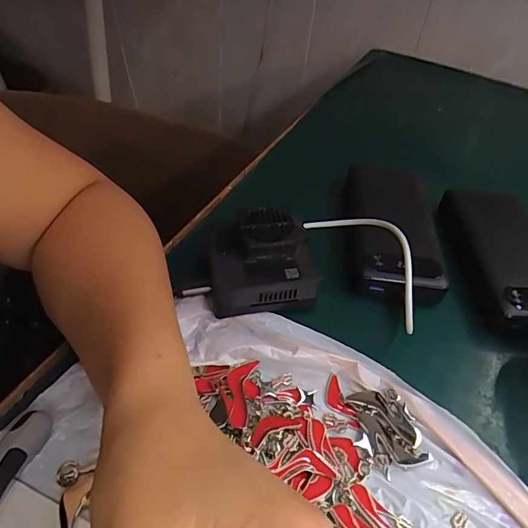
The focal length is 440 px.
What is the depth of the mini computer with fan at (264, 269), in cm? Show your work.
Endpoints: (209, 272), (318, 272)
Actual size ≈ 8.1 cm
Size in pixels = 318 - 209 = 109 px
Distance = focal length × actual size / size in pixels = 440 × 8.1 / 109 = 32.7 cm
